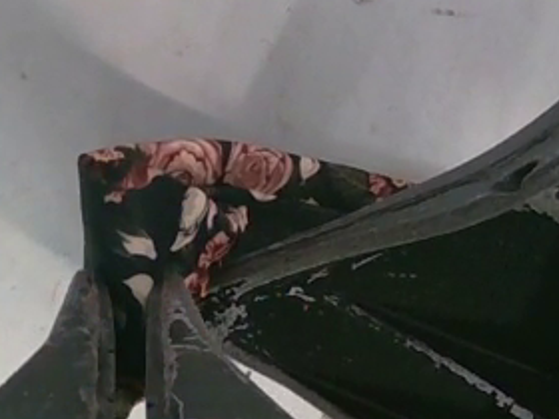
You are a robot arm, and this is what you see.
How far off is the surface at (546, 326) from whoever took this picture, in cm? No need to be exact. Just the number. 17
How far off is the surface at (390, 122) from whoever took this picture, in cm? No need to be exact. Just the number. 25
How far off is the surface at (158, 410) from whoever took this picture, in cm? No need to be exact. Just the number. 9
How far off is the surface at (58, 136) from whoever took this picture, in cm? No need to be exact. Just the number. 18
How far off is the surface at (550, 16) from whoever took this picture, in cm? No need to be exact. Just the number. 28
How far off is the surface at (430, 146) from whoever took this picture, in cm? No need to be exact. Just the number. 26
